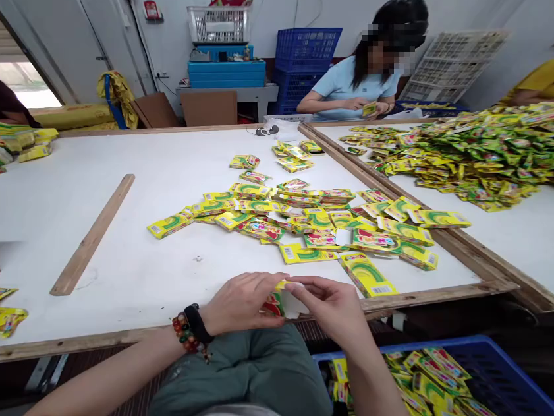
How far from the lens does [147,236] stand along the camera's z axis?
1.502ft

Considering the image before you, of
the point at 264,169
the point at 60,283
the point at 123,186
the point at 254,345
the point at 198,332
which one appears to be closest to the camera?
the point at 198,332

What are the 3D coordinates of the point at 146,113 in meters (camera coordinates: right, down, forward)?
(-1.291, -1.247, 1.856)

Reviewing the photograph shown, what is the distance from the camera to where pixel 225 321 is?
26.8cm

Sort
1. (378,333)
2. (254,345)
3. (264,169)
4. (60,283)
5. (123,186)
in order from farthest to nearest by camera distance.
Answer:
(378,333)
(264,169)
(123,186)
(254,345)
(60,283)

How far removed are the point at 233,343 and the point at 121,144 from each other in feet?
3.464

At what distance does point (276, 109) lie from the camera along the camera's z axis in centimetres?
251.7

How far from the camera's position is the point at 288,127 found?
114.1 cm

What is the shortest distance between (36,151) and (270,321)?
114.2 cm

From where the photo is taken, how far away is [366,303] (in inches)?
15.58

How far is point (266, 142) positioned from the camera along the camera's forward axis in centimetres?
95.5

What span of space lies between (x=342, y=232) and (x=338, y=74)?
1.152m

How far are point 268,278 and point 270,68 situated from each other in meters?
2.907

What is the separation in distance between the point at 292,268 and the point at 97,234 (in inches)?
18.84

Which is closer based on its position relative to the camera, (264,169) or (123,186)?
(123,186)

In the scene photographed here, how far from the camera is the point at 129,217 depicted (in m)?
0.505

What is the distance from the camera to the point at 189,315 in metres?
0.269

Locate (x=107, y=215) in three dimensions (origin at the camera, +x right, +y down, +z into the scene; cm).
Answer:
(-45.9, 2.7, 48.1)

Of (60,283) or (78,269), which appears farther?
(78,269)

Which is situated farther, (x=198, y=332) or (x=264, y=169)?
(x=264, y=169)

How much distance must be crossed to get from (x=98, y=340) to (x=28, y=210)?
20.81 inches

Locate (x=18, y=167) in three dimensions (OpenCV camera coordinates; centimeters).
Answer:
(-98.6, -21.1, 61.3)

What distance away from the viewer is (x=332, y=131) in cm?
170.8
